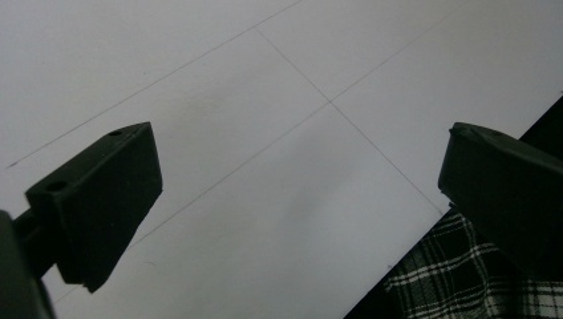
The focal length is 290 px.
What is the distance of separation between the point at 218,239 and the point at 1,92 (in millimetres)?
191

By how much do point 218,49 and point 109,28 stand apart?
0.301 feet

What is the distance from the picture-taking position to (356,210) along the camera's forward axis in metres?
0.18

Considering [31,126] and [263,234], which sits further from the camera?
[31,126]

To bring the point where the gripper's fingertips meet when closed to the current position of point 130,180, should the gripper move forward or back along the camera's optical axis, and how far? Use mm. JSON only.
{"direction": "back", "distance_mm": 30}

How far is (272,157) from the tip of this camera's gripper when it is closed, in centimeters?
8.8

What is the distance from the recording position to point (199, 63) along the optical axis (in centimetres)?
22.2

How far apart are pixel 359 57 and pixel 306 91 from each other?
55 millimetres

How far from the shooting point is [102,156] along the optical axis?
6.9 cm

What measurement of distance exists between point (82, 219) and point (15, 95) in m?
0.21

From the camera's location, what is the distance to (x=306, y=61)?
227mm

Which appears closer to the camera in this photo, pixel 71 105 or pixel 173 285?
pixel 173 285

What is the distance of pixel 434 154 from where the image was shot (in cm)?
20.1

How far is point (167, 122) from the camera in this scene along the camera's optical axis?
20.2 centimetres

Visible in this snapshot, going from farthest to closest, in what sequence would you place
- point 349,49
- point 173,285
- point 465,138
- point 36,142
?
1. point 349,49
2. point 36,142
3. point 173,285
4. point 465,138

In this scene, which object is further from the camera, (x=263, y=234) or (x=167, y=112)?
(x=167, y=112)

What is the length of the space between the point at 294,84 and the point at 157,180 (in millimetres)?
150

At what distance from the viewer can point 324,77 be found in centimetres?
22.2

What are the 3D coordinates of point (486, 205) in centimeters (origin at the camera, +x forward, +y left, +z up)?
(7.4, -5.3, -1.2)

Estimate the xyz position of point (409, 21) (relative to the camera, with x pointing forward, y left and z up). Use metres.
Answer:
(0.247, -0.110, 0.119)

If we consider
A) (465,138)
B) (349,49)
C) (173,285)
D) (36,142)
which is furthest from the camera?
(349,49)

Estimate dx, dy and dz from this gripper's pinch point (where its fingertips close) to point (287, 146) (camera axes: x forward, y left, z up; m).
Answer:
(0.091, 0.001, 0.004)

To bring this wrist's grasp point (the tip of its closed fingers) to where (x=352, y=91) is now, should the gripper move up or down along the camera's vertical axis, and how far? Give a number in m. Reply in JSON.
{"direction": "up", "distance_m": 0.047}

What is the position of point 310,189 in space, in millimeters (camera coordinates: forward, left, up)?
(188, -18, -19)

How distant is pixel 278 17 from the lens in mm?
243

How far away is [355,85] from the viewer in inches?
8.66

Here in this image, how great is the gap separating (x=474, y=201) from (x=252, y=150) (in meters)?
0.14
